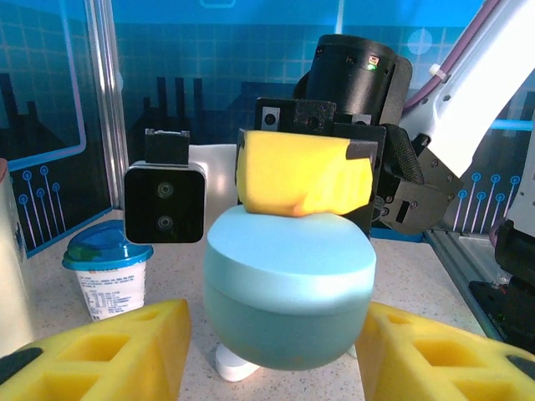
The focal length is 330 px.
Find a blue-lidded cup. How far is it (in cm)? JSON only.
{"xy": [109, 263], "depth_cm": 36.3}
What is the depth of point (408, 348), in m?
0.064
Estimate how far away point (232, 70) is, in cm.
68.8
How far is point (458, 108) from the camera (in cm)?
24.6
